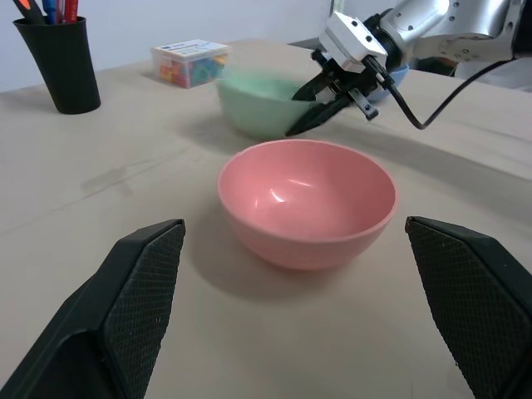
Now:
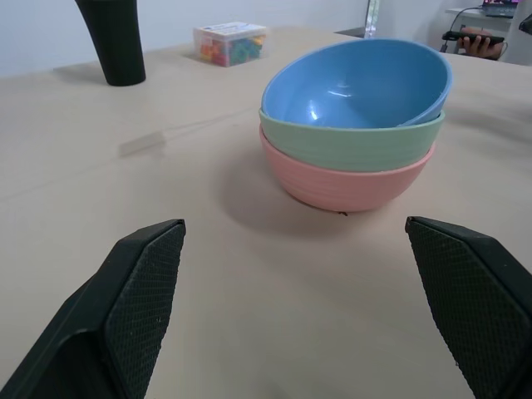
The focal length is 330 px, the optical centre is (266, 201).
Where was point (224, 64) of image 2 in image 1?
[184, 85]
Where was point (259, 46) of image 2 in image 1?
[221, 66]
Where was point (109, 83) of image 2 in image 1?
[60, 111]
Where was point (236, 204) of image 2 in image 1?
[200, 260]
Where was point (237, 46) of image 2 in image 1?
[198, 67]
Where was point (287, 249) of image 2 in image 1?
[254, 313]
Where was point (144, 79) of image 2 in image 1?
[99, 105]
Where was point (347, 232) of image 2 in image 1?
[316, 287]
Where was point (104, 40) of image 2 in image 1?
[52, 67]
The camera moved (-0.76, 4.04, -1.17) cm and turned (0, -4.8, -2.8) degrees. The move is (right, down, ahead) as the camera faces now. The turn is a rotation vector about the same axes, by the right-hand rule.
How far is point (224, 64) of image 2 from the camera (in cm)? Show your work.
Match in image 1: (184, 85)
Lens distortion: small
With the camera's turn undone = (184, 85) rotated by (0, 4.8, 2.8) degrees = (218, 84)
Parallax in y = 84 - 64 = 20 px
Pixels from centre = 84 - 201 = -117 px
Depth = (focal length · move down - pixels from centre · move ahead) / parallax = (330 · 4.04 - (-117) · (-1.17)) / 20 = (1333.2 - 136.89) / 20 = 1196.31 / 20 = 59.8 cm
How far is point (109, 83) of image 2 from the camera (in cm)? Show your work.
Match in image 1: (60, 111)
Lens distortion: small
With the camera's turn undone = (60, 111) rotated by (0, 4.8, 2.8) degrees = (101, 106)
Parallax in y = 106 - 83 = 23 px
Pixels from centre = 106 - 201 = -95 px
Depth = (focal length · move down - pixels from centre · move ahead) / parallax = (330 · 4.04 - (-95) · (-1.17)) / 23 = (1333.2 - 111.15) / 23 = 1222.05 / 23 = 53.1 cm
